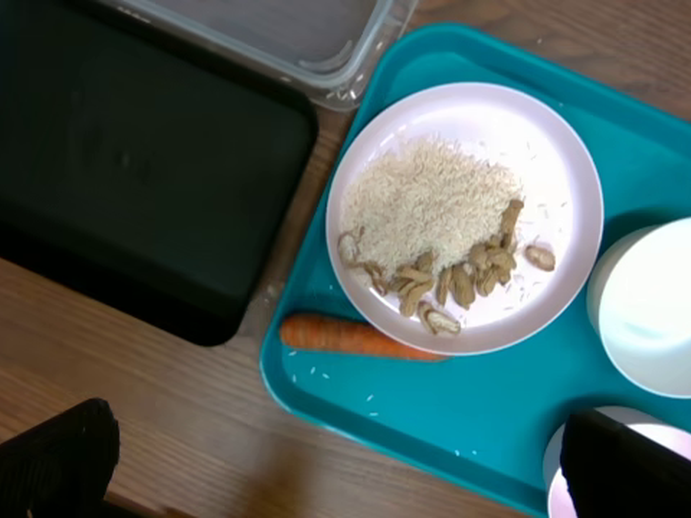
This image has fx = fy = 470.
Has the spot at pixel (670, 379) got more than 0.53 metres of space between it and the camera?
no
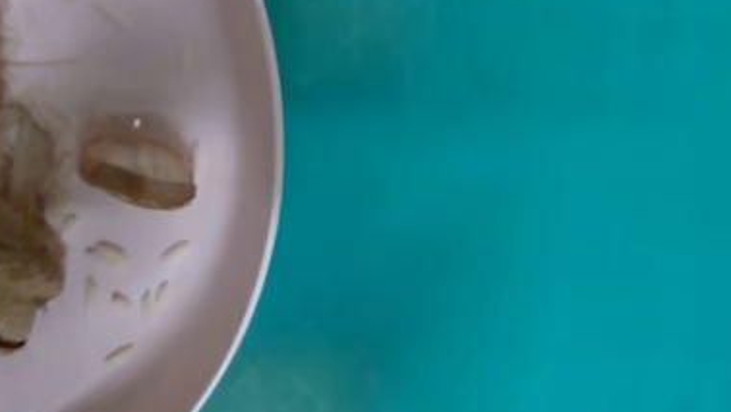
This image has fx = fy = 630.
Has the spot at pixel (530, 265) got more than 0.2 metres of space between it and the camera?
no
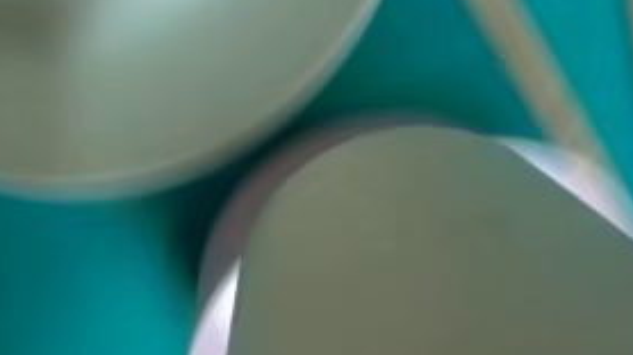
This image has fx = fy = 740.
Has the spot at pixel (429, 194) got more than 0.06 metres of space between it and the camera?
yes
